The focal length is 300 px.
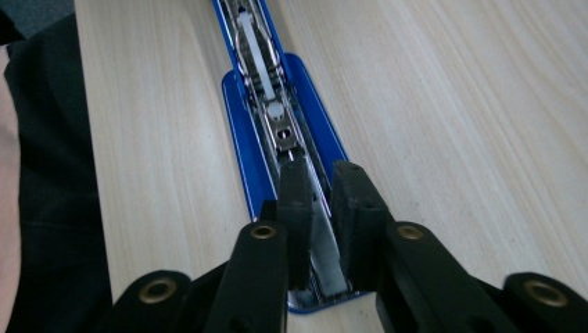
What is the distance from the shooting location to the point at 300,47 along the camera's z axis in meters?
0.18

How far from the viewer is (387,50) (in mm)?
179

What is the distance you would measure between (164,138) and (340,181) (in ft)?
0.40

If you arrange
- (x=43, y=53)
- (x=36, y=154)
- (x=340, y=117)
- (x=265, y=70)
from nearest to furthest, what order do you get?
(x=265, y=70) < (x=340, y=117) < (x=36, y=154) < (x=43, y=53)

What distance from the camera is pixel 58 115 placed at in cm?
20.6

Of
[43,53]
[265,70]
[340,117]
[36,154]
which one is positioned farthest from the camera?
[43,53]

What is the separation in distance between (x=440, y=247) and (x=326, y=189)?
0.236 feet

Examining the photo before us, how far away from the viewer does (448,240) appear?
0.486 ft

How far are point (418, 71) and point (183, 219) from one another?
0.15 meters

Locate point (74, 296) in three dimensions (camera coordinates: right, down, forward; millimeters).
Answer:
(-140, 83, 190)

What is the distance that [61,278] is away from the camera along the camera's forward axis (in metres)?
0.19

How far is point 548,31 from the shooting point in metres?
0.18

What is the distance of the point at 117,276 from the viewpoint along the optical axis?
6.05 inches

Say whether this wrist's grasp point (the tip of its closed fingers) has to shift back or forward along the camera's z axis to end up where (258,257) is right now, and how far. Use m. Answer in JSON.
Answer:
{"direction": "back", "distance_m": 0.050}

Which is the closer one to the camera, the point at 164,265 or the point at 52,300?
the point at 164,265

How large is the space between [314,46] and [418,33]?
6.3 cm

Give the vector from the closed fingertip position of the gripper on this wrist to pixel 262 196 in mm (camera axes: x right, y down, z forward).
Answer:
(-24, 8, 33)

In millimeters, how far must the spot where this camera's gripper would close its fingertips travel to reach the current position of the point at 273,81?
61

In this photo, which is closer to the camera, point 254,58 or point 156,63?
point 254,58

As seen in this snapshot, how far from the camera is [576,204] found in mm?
149

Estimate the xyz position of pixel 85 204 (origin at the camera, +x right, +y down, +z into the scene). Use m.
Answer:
(-0.134, 0.025, 0.192)

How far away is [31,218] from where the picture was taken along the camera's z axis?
0.17 m

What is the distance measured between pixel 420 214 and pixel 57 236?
0.21m

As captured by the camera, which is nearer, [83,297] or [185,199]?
[185,199]

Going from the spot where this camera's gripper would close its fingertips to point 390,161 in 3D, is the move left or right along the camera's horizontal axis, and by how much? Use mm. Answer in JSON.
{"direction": "right", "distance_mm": 43}

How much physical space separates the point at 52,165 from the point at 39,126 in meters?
0.03

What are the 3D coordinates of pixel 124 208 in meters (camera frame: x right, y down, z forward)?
(-0.092, 0.023, 0.163)
